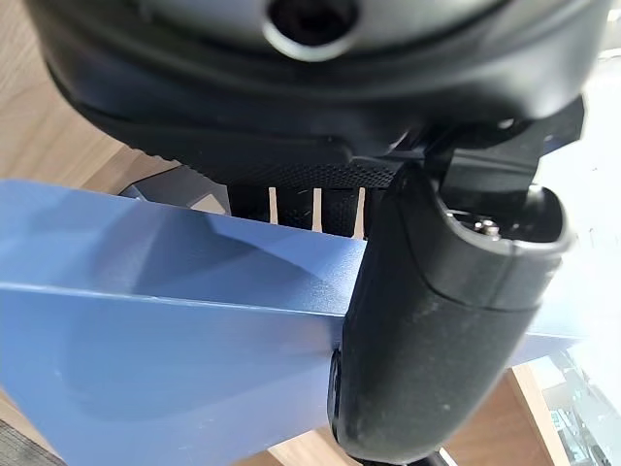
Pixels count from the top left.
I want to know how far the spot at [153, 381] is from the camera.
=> Approximately 12 cm.
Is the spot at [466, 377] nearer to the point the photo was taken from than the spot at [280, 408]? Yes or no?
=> yes
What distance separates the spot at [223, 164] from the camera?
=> Roughly 7 cm.
